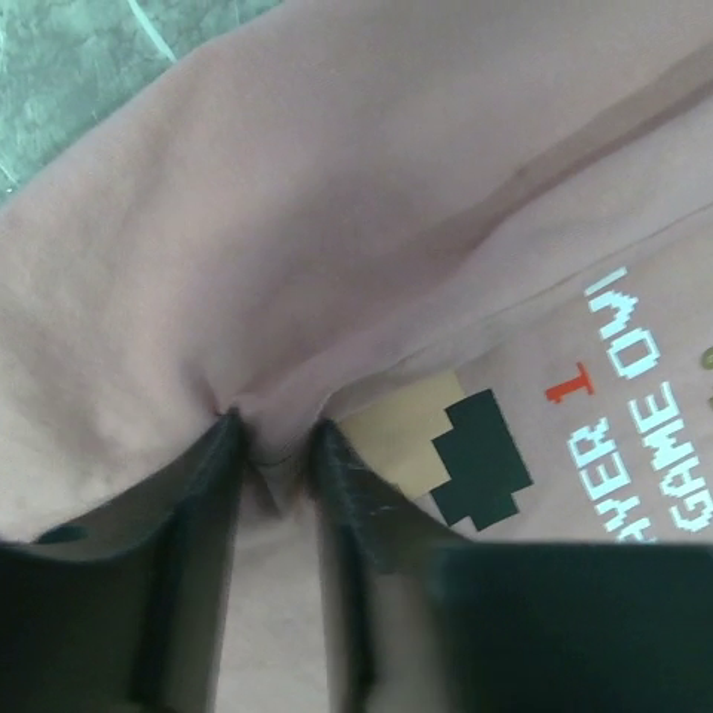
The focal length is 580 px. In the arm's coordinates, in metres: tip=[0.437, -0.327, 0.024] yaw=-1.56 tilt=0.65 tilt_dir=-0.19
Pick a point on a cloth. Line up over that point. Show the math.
Cloth: at (300, 230)
Going straight down, the gripper lands at: (277, 429)
Offset right in the image ≈ 0.005 m
Offset up in the image ≈ 0.050 m
Image right, in the arm's axes = (cos(yaw), sin(yaw)) = (cos(-1.56), sin(-1.56)) = (0.011, -1.000)
Image up, in the arm's axes = (-sin(yaw), cos(yaw)) = (1.000, 0.011)
Move = offset right × image right + offset up × image up = 0.005 × (0.011, -1.000) + 0.050 × (1.000, 0.011) = (0.050, -0.004) m
New position = tip + move = (0.437, -0.327) + (0.050, -0.004) = (0.487, -0.331) m
Length of the move = √(0.050² + (-0.004)²) = 0.050 m
Lined up already (within 0.02 m)? 0.050 ≥ 0.02, so no
